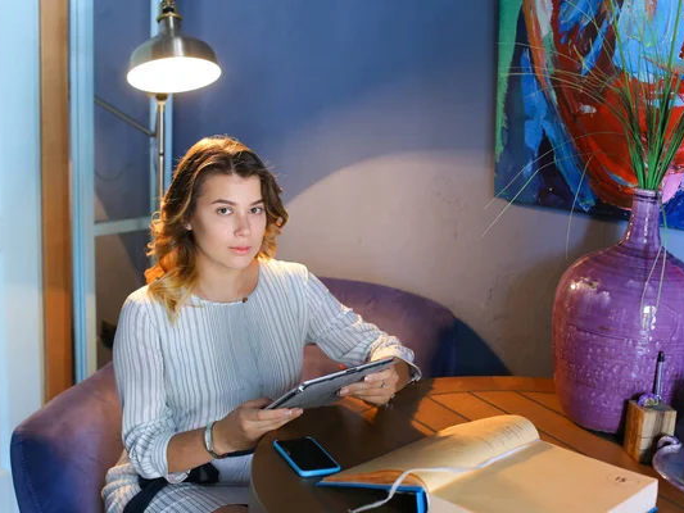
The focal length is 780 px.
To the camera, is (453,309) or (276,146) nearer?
(453,309)

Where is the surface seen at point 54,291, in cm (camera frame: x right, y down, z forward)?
(-83, 10, 227)

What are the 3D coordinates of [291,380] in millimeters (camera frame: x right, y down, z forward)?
(-101, 249, 1578)

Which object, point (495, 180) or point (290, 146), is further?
point (290, 146)

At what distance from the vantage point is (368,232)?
2.13m

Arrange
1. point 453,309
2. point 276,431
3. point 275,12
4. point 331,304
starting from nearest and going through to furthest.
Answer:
1. point 276,431
2. point 331,304
3. point 453,309
4. point 275,12

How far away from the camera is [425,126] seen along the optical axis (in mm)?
1944

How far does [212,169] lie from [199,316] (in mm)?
270

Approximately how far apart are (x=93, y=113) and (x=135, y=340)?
1.14m

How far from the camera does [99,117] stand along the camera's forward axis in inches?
93.0

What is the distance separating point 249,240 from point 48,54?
3.64ft

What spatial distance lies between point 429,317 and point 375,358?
408 millimetres

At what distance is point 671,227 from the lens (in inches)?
55.8

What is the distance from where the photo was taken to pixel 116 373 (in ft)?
4.49

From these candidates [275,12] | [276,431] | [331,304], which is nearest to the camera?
[276,431]

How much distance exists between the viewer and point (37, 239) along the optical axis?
2.24 metres

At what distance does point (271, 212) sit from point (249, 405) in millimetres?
450

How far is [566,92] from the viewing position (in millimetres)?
1563

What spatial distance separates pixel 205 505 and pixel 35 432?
0.32 m

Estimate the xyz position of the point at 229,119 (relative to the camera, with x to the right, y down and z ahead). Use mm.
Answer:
(-359, -435, 2494)

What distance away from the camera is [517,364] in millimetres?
1819

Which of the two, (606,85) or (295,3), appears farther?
(295,3)

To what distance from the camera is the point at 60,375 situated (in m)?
2.33
